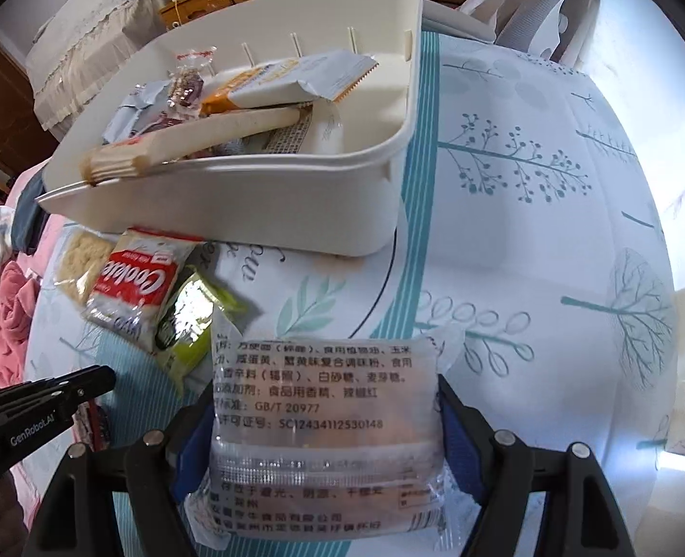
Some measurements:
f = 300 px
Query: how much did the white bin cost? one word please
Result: unknown
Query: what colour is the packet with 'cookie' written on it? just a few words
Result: red and white
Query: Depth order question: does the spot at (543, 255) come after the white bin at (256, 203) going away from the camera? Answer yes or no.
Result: Yes
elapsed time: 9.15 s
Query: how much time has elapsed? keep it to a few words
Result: 9.15 s
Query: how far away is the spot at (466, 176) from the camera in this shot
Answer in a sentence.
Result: The camera is 0.171m from the spot at (466, 176).
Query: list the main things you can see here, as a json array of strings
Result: ["white plastic bin", "snack packets", "wooden-handled brush", "clear packet with chinese text", "tablecloth with plant prints", "black gripper", "pink fabric"]
